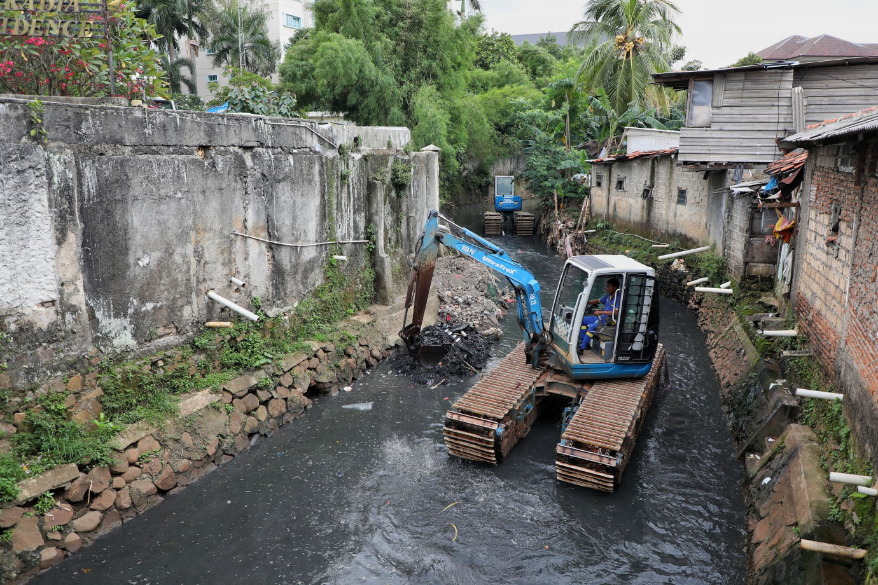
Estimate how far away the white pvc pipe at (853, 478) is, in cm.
463.7
